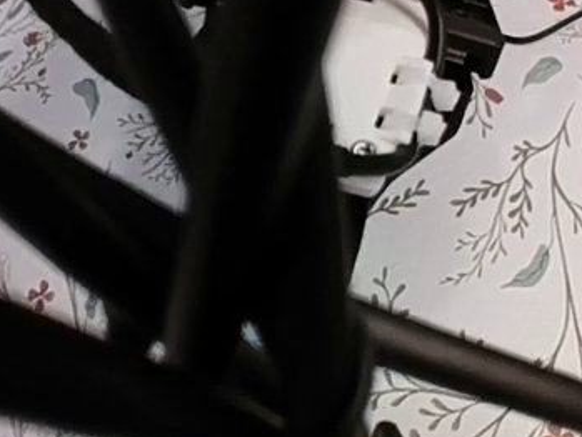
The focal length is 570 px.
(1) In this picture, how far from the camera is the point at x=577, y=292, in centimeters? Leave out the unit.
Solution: 23.1
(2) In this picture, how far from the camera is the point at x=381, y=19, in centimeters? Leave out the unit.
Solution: 14.4
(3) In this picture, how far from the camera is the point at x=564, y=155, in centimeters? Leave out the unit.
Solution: 25.5
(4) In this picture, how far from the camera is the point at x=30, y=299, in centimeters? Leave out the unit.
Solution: 25.3
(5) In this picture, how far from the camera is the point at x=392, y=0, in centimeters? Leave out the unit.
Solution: 14.8
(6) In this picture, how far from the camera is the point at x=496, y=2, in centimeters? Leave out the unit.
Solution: 29.0
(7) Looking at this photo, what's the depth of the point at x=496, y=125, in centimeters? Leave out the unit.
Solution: 26.4
